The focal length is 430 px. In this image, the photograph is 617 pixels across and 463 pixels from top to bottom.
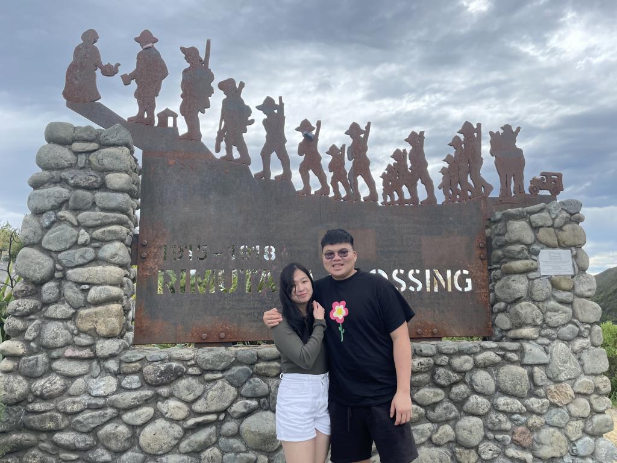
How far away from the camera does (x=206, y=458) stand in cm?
311

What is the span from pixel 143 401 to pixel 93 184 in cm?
165

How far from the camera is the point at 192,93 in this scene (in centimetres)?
369

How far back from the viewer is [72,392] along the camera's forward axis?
3.05 metres

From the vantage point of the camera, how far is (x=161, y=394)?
10.3 feet

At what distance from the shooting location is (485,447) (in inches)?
138

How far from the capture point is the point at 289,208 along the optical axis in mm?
3734

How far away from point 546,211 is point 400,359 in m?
2.57

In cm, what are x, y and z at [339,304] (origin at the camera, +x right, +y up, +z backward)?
(17, -40, -238)

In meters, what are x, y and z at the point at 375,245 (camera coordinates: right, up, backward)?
(0.60, -0.12, -3.85)

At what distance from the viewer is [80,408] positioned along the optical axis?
9.93 ft

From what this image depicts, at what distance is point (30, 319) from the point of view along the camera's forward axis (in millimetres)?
3133

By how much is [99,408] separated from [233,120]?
8.05 ft

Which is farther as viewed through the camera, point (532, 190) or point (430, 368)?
point (532, 190)

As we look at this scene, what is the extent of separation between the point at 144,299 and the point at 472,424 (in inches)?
111

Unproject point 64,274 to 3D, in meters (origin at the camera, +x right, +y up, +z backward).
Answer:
(-1.80, -0.31, -3.19)

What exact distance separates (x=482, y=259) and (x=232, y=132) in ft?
8.39

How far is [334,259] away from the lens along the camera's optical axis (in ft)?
8.00

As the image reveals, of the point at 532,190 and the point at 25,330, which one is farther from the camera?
the point at 532,190

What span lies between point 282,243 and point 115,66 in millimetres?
2027
